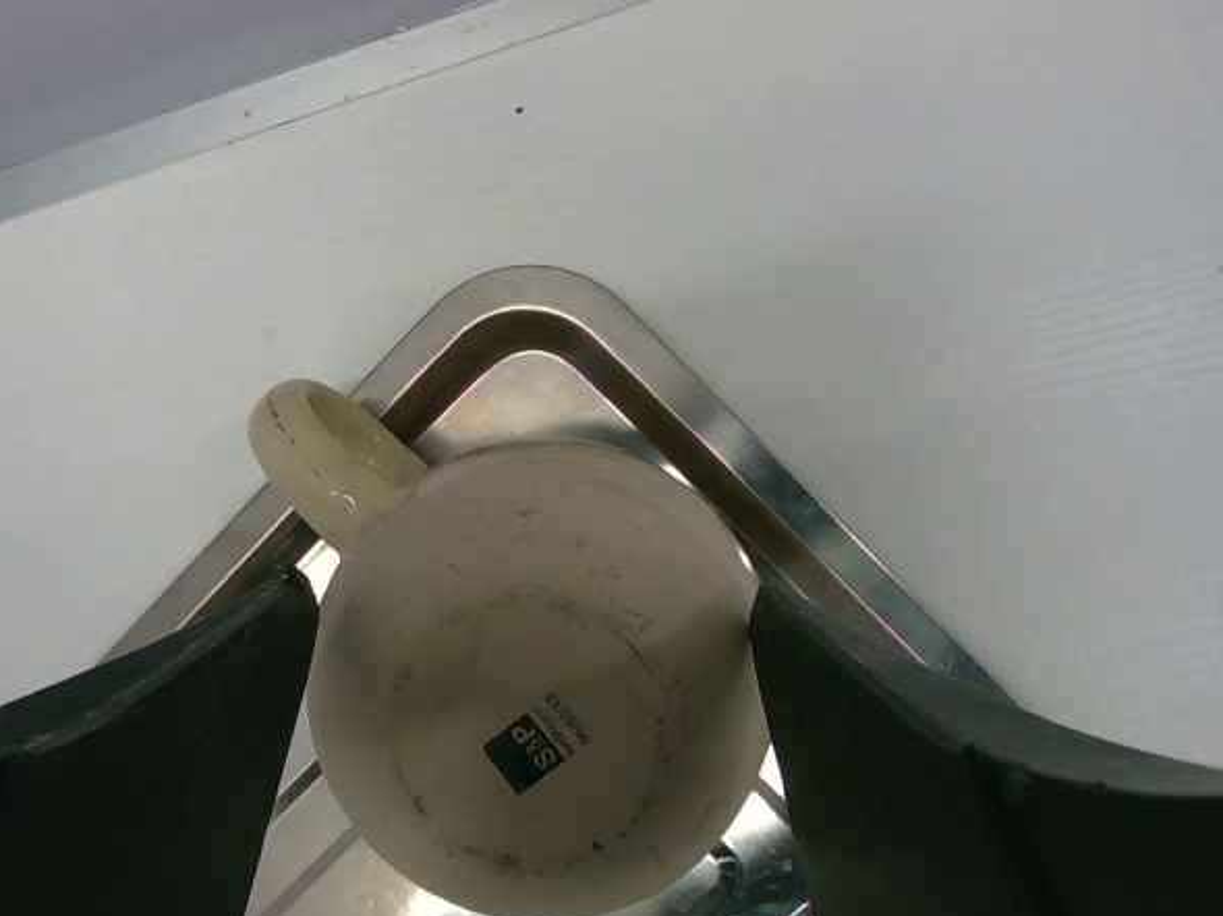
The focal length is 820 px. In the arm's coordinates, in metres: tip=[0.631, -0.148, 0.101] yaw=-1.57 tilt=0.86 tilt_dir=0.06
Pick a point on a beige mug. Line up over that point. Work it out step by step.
Beige mug: pixel (539, 726)
Going straight down, the gripper lands at: (528, 600)
Offset right in the image ≈ 0.003 m
Offset up in the image ≈ -0.020 m
Image right, in the arm's axes = (cos(yaw), sin(yaw)) = (cos(-1.57), sin(-1.57)) = (0.001, -1.000)
Image up, in the arm's axes = (-sin(yaw), cos(yaw)) = (1.000, 0.001)
Move = offset right · image right + offset up · image up = 0.003 · (0.001, -1.000) + (-0.020) · (1.000, 0.001) = (-0.020, -0.003) m
Target = tip + move = (0.631, -0.148) + (-0.020, -0.003) = (0.611, -0.151) m
Length of the move = √((-0.020)² + (-0.003)²) = 0.02022 m
Lined up before the move (within 0.02 m)? 0.02022 ≥ 0.02, so no
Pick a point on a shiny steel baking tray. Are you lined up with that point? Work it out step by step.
Shiny steel baking tray: pixel (529, 353)
Going straight down, the gripper lands at: (528, 600)
Offset right in the image ≈ -0.009 m
Offset up in the image ≈ 0.057 m
Image right, in the arm's axes = (cos(yaw), sin(yaw)) = (cos(-1.57), sin(-1.57)) = (0.001, -1.000)
Image up, in the arm's axes = (-sin(yaw), cos(yaw)) = (1.000, 0.001)
Move = offset right · image right + offset up · image up = -0.009 · (0.001, -1.000) + 0.057 · (1.000, 0.001) = (0.057, 0.009) m
Target = tip + move = (0.631, -0.148) + (0.057, 0.009) = (0.688, -0.139) m
Length of the move = √(0.057² + 0.009²) = 0.058 m
Lined up (within 0.02 m)? 0.058 ≥ 0.02, so no
